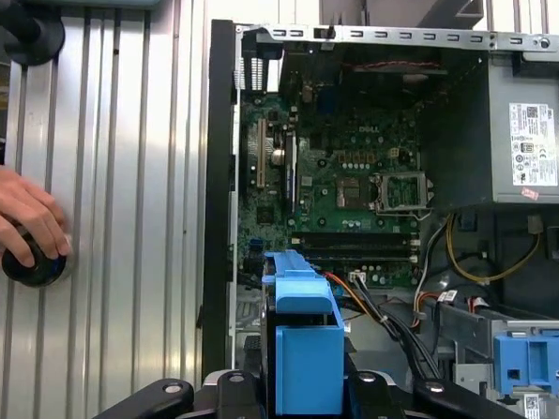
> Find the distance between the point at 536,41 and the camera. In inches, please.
13.5 inches
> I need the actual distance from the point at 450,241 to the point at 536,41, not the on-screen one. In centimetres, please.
22.4 centimetres
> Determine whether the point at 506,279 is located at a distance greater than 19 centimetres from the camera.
Yes
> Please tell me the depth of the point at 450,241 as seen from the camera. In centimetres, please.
45.4 centimetres
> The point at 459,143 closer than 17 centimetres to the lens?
No
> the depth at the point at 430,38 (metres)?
0.334 metres
